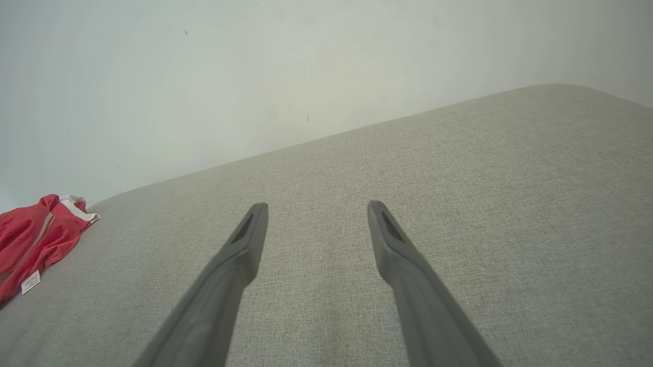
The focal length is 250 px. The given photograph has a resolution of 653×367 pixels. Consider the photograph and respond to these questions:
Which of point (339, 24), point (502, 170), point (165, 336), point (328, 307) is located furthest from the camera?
point (339, 24)

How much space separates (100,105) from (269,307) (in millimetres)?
755

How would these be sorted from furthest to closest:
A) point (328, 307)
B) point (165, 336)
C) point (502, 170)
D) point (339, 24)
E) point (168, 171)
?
1. point (168, 171)
2. point (339, 24)
3. point (502, 170)
4. point (328, 307)
5. point (165, 336)

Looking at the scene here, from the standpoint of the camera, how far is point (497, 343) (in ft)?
0.45

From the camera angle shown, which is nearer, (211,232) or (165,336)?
(165,336)

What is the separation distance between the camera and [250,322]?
19.0 centimetres

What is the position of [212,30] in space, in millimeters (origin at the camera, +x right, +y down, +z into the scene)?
(-234, -354, 509)

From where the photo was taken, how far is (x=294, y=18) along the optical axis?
0.48 m

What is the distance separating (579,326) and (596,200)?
110mm

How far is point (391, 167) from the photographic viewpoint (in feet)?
0.94

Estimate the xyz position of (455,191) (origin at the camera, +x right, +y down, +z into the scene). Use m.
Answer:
(0.118, -0.009, 0.230)

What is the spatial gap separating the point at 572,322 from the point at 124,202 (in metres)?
0.64

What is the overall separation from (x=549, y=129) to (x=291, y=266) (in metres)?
0.31

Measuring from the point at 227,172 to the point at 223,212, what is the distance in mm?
144

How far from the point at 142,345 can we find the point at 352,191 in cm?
23.5

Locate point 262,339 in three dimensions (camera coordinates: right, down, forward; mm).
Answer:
(-46, 99, 178)

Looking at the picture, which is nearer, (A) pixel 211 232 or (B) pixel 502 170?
(B) pixel 502 170

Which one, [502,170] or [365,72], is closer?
[502,170]

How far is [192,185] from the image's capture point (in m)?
0.43

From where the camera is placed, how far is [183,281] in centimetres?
24.1

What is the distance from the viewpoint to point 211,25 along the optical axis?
0.50 metres

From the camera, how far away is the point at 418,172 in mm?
268

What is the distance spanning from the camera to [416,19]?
0.47m
